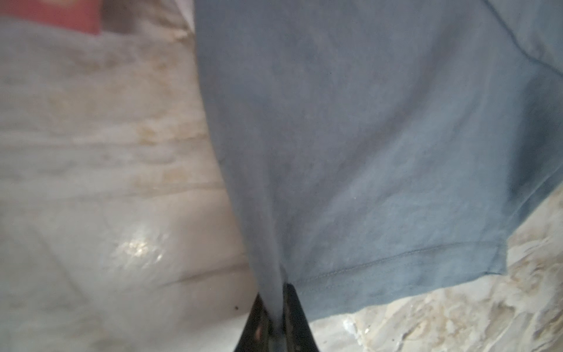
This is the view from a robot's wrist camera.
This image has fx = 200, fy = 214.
the surface at (145, 196) camera depth:
7.5 centimetres.
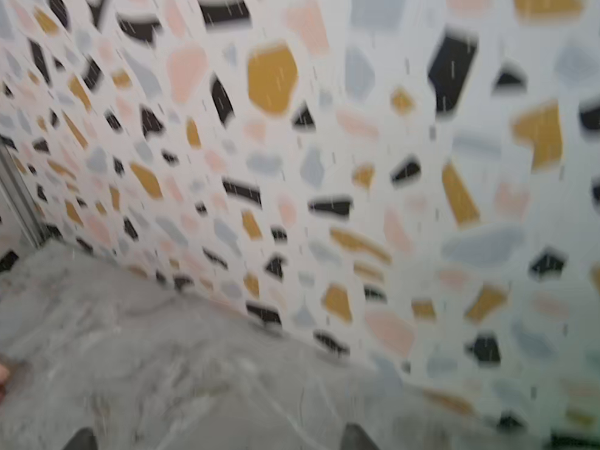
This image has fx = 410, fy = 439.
the surface at (582, 339) camera depth:
39.8 centimetres.
